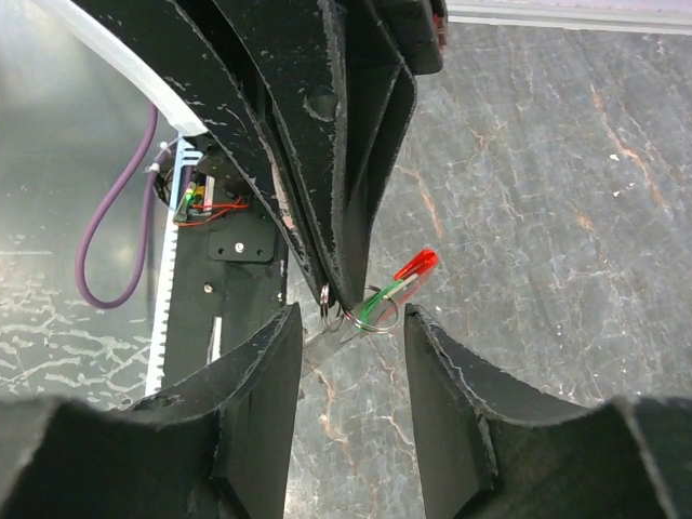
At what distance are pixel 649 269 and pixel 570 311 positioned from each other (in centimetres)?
10.9

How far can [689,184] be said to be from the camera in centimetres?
54.0

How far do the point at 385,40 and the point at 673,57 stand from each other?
65.4cm

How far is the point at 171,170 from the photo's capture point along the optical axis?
51.8cm

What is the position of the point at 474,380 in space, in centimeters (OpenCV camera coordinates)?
(2.4, 2.2, 8.5)

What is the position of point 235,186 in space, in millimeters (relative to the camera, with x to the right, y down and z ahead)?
(-108, -72, 463)

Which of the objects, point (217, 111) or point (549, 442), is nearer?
point (549, 442)

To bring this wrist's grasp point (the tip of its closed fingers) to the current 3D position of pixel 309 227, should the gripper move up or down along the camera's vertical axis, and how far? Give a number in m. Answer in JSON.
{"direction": "up", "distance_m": 0.027}

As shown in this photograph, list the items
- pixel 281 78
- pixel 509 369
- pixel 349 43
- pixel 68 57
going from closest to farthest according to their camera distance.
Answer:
pixel 281 78, pixel 349 43, pixel 509 369, pixel 68 57

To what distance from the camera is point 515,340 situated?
0.484 metres

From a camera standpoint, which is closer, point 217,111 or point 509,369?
point 217,111

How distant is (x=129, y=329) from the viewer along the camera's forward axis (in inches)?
18.52

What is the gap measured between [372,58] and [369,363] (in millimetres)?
381

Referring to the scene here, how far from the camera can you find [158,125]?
52.9 centimetres

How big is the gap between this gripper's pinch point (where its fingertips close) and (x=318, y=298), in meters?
0.016

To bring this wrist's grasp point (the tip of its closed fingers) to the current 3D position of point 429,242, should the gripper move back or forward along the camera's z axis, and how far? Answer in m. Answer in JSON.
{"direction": "forward", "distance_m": 0.360}

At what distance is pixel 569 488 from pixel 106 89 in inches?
24.35

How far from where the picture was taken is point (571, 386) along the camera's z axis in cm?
47.3

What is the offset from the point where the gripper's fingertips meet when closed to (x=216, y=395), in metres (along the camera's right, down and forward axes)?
(-0.024, 0.005, -0.071)

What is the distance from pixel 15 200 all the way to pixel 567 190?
606 mm

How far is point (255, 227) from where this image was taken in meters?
0.493

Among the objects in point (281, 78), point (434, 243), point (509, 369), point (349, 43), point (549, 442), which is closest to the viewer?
point (549, 442)

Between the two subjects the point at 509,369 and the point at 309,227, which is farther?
the point at 509,369

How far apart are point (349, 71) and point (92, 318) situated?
17.27 inches

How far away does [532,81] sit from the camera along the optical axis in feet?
1.865

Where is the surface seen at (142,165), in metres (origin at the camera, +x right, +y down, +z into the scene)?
(-0.223, -0.103, 0.517)

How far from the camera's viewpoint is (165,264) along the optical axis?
0.488 meters
